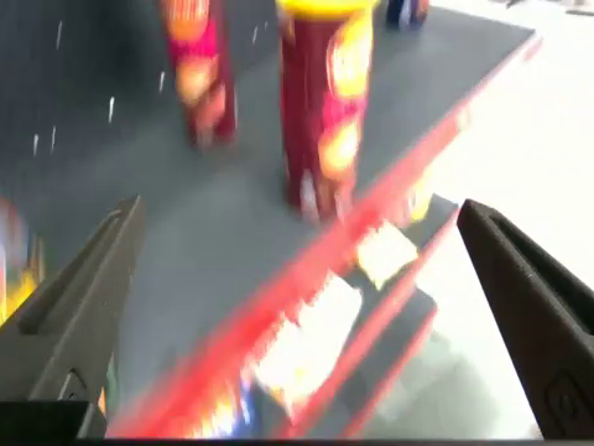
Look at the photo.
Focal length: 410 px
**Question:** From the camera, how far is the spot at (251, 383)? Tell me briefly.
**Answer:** From the lens, the spot at (251, 383) is about 68.3cm away.

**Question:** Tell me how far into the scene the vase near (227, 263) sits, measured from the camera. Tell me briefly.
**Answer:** I'd need a view that shows the vase, and this one doesn't.

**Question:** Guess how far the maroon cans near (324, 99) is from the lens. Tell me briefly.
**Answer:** The z-distance from the camera to the maroon cans near (324, 99) is 31.2cm.

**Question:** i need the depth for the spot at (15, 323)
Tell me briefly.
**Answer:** In camera coordinates, the spot at (15, 323) has a depth of 7.7cm.

